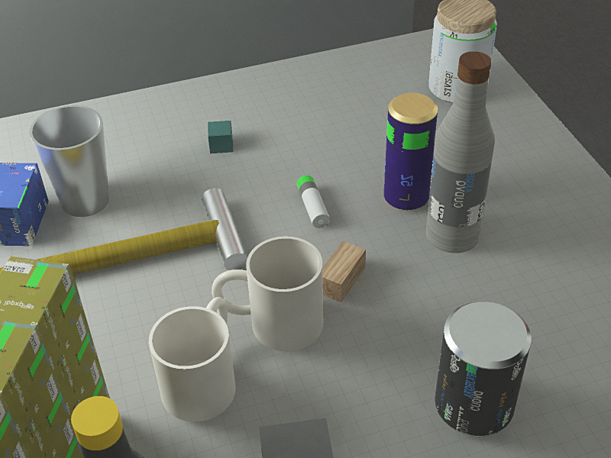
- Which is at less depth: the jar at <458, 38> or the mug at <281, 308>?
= mug
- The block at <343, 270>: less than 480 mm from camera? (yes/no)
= No
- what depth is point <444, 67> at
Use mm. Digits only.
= 1152
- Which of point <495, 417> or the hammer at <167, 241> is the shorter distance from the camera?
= point <495, 417>
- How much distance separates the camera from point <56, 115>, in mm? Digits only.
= 1018
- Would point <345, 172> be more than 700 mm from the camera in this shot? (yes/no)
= Yes
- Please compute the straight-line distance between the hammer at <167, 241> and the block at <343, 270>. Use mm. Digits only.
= 197
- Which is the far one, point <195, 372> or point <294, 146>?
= point <294, 146>
